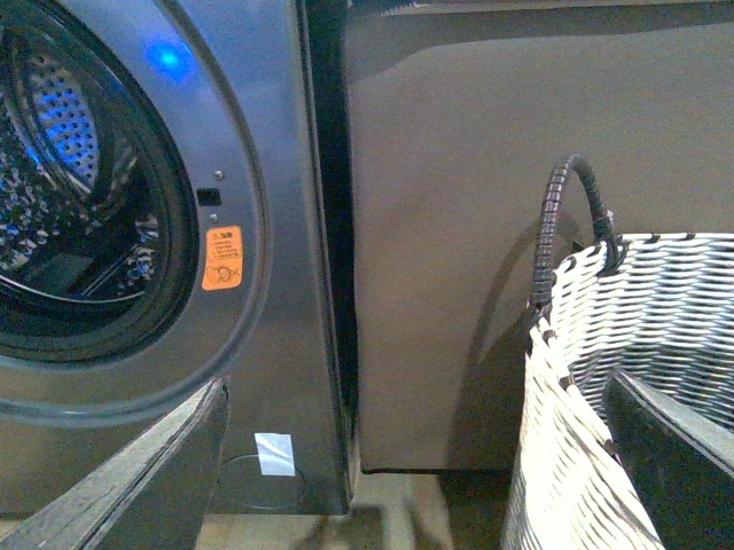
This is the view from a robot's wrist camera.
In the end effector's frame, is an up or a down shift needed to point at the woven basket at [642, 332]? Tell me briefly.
Go down.
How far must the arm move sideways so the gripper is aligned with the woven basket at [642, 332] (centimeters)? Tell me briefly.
25.0 centimeters right, approximately.
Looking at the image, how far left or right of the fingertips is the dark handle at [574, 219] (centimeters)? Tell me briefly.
Looks like 16.5 centimeters right.
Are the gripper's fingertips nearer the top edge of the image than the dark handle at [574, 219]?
No.
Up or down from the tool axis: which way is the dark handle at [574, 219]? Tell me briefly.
The gripper should go down.
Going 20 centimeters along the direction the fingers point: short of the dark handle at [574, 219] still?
yes
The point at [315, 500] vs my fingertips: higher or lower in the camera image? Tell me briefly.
The point at [315, 500] is lower in the camera image.
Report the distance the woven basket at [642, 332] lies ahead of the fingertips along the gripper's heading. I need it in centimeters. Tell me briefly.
I'd say 27.0 centimeters.
